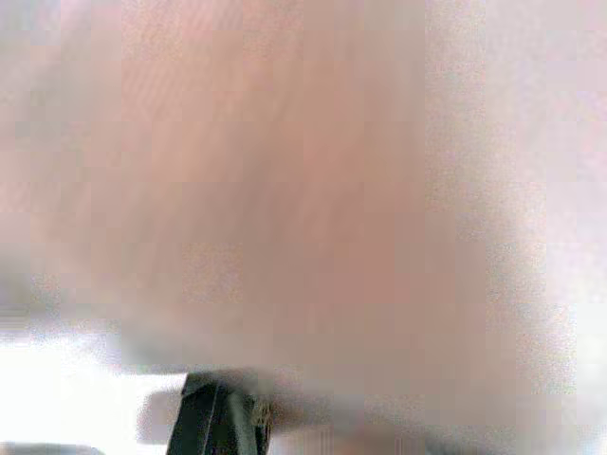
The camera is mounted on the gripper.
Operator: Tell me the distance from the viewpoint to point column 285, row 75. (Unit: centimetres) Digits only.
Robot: 13.1
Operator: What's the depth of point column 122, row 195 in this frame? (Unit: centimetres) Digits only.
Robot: 13.4
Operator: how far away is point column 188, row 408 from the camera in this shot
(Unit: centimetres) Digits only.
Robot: 7.0
